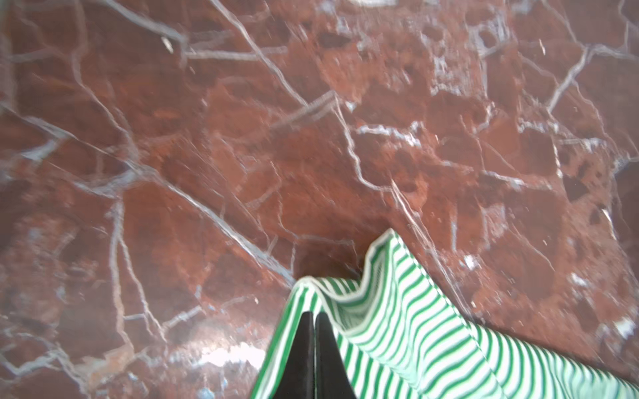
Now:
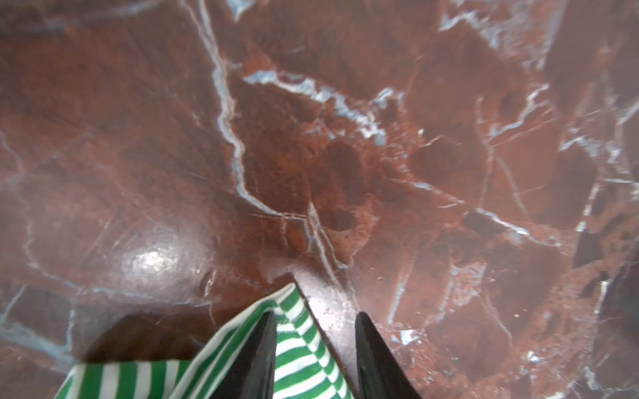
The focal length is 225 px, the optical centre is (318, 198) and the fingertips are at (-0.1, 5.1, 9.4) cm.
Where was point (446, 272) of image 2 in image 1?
[479, 212]
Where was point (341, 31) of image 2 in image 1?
[390, 105]
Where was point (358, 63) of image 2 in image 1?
[399, 114]
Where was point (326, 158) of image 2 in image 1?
[395, 157]
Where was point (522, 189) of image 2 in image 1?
[505, 156]
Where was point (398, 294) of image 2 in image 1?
[454, 230]
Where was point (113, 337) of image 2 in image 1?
[310, 264]
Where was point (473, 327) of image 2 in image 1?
[515, 253]
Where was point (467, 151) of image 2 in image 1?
[464, 141]
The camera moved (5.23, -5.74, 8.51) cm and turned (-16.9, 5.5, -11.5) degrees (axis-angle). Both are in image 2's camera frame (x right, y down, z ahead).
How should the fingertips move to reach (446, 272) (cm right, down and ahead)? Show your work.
Match in image 1: (479, 212)
Lens distortion: small
Corrected for the turn = (479, 212) rotated by (16.9, -5.5, 11.5) degrees = (450, 175)
Shift in y = 175 - 272 = -97 px
Pixels from centre = 175 - 198 = -23 px
Depth = (focal length * move down - pixels from centre * move ahead) / shift = (225 * (-5.74) - (-23) * 8.51) / (-97) = (-1291.5 - (-195.73)) / (-97) = -1095.77 / (-97) = 11.3 cm
Right of the camera: about 6.5 cm
Down from the camera: about 3.5 cm
Offset = (right, down, depth) - fingertips = (6.5, 3.5, 11.3) - (-0.1, 5.1, 9.4) = (6.6, -1.6, 1.9) cm
Between the fingers? no
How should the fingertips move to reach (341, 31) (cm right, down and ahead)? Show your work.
Match in image 1: (390, 105)
Lens distortion: small
Corrected for the turn = (390, 105) rotated by (16.9, -5.5, 11.5) degrees = (404, 37)
Shift in x = 404 - 341 = 63 px
Pixels from centre = 404 - 318 = 86 px
Depth = (focal length * move right - pixels from centre * move ahead) / shift = (225 * 5.23 - 86 * 8.51) / 63 = (1176.75 - 731.86) / 63 = 444.89 / 63 = 7.1 cm
Right of the camera: about 0.7 cm
Down from the camera: about -5.0 cm
Offset = (right, down, depth) - fingertips = (0.7, -5.0, 7.1) - (-0.1, 5.1, 9.4) = (0.8, -10.1, -2.3) cm
Between the fingers? no
